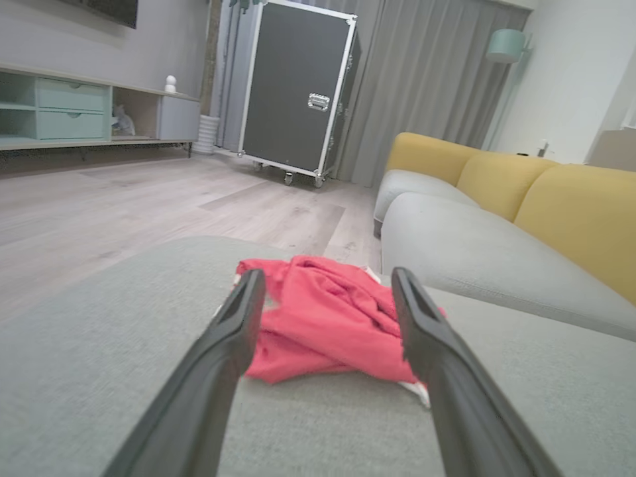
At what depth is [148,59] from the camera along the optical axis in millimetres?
2518

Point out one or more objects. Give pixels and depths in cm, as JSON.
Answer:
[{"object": "black wheeled case", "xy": [296, 85], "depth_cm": 253.4}]

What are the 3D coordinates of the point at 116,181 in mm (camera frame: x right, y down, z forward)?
(-1123, -320, 1835)

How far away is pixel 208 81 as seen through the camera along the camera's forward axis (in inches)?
122.00

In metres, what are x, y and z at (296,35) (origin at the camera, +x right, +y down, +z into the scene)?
(-0.156, -1.494, 2.428)

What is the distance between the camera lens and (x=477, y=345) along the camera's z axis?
33.4cm

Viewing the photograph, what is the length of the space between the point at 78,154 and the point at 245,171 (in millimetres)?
1206

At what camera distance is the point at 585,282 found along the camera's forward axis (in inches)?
29.83

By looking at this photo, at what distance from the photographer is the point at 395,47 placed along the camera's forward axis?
10.937ft

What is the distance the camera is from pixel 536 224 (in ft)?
4.56

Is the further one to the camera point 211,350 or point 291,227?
point 291,227

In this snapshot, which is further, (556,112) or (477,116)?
(477,116)

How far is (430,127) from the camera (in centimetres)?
348.7

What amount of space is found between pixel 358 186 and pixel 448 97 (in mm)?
1300

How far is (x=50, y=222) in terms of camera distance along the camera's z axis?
1216 millimetres

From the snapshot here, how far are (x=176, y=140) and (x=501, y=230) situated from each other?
7.945 ft

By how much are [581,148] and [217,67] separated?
3131 millimetres
